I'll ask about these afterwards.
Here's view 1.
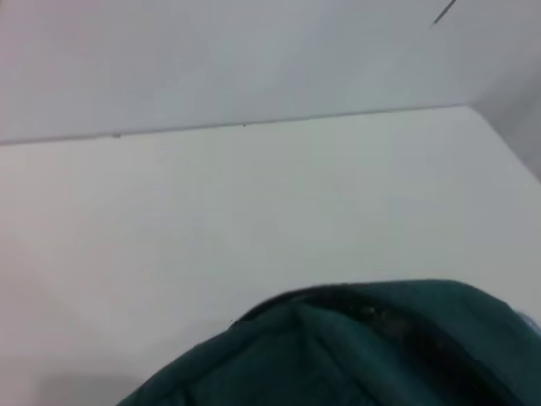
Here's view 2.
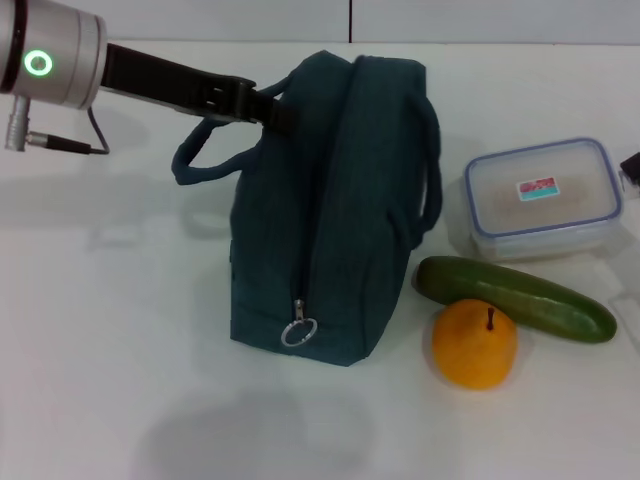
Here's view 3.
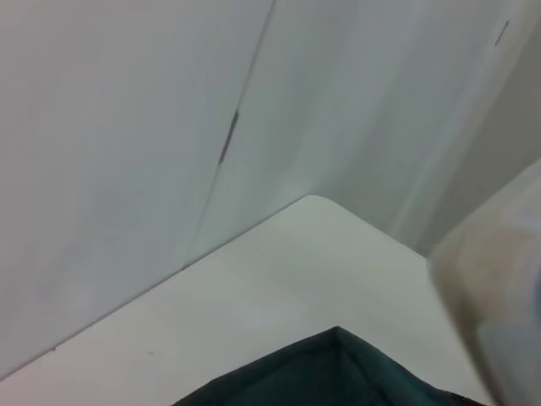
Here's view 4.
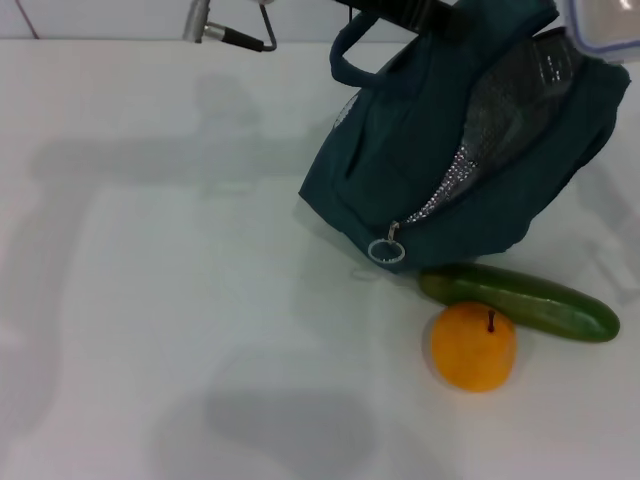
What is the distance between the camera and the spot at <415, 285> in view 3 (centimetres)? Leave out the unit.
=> 71.4
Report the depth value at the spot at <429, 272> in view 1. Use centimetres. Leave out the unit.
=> 58.4
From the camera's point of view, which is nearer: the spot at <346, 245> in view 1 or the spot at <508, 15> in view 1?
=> spot at <346, 245> in view 1
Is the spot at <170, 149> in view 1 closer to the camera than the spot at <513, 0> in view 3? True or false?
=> True.
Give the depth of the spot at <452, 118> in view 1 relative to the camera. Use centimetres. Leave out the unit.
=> 80.5
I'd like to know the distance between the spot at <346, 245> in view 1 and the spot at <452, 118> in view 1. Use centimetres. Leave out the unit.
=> 32.0
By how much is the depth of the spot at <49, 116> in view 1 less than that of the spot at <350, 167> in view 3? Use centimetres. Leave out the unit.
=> 44.8
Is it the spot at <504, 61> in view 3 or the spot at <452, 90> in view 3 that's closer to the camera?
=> spot at <452, 90> in view 3
